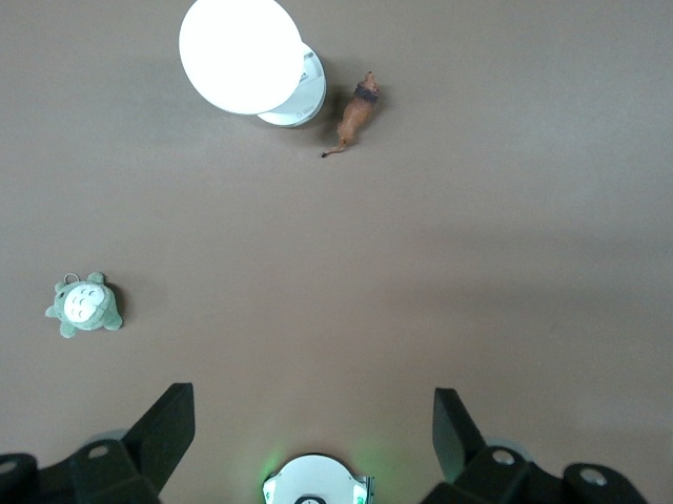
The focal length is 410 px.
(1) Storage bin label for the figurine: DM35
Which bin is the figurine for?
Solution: The figurine goes in bin DM35.
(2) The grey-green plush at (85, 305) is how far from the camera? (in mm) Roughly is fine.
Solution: 619mm
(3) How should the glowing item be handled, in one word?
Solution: Gently
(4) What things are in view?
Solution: There is a lit round lamp, a brown animal figurine, a grey-green plush with a ring, a white rounded device and black gripper fingers.
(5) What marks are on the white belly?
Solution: It has small grey chevron-like marks.
